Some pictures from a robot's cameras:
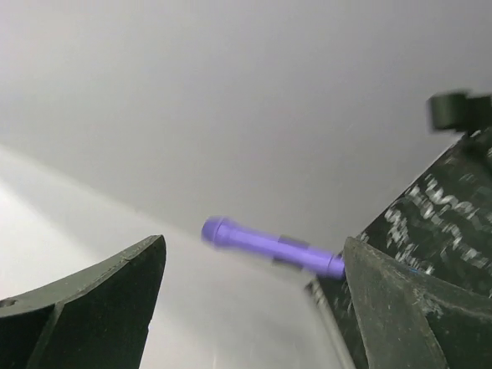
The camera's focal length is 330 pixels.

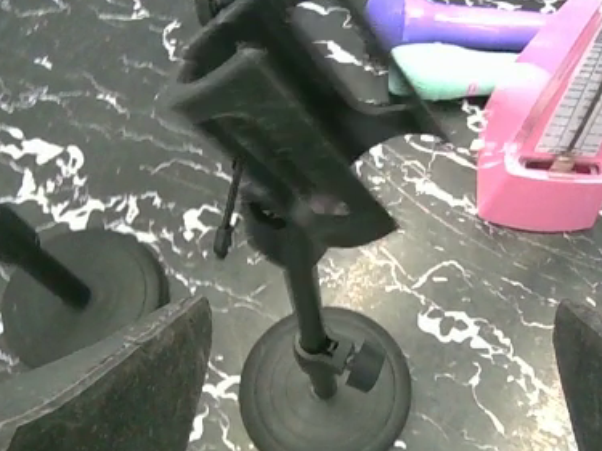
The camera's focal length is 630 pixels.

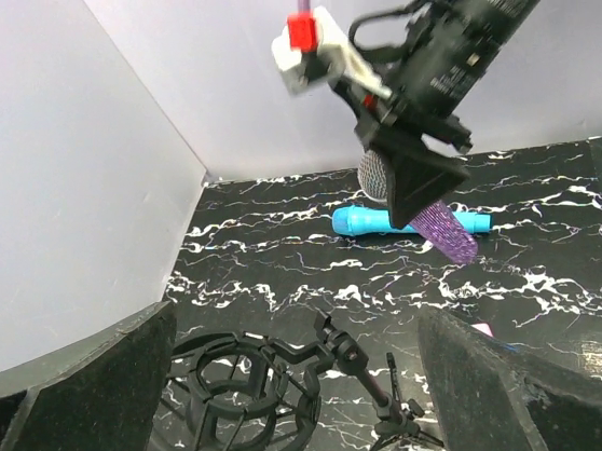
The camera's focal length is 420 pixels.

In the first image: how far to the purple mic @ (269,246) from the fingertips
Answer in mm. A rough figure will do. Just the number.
350
